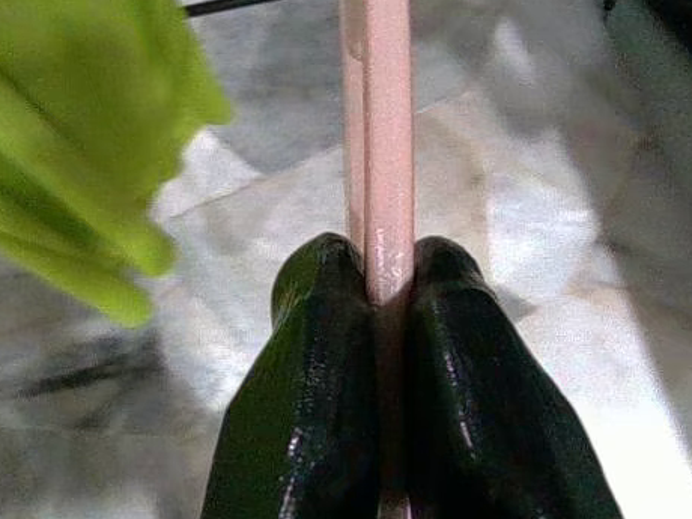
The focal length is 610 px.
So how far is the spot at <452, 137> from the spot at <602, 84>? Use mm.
About 233mm.
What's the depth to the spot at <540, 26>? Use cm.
About 87cm.
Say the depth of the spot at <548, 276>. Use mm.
About 796mm.
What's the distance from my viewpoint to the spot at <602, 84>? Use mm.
About 857mm.
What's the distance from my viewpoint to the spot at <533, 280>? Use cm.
About 79cm.
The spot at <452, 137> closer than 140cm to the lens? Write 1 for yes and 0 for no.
1
